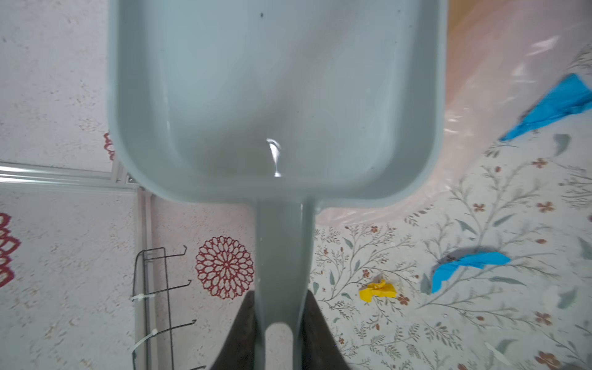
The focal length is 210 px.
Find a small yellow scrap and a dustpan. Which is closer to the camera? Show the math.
Small yellow scrap: pixel (381, 289), depth ≈ 40.7 cm
Dustpan: pixel (276, 105), depth ≈ 9.1 cm
Depths: 9.1 < 40.7
Closer: dustpan
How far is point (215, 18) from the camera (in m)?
0.083
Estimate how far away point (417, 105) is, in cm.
8.5
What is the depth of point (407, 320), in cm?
37.7
